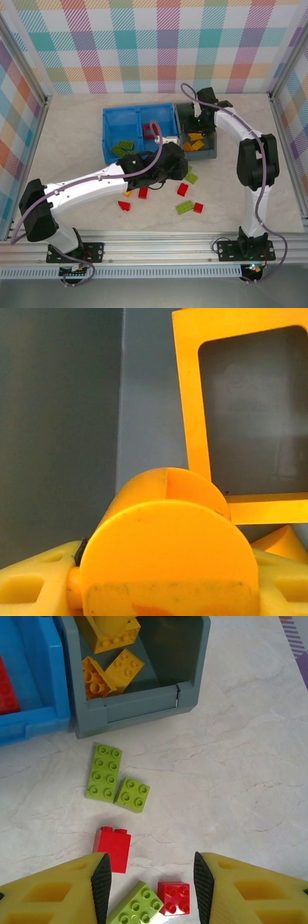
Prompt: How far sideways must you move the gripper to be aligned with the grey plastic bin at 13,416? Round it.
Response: left by 2 inches

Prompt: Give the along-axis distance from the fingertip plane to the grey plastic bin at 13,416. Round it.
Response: 1 inch

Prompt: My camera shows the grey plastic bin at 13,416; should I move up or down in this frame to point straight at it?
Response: up

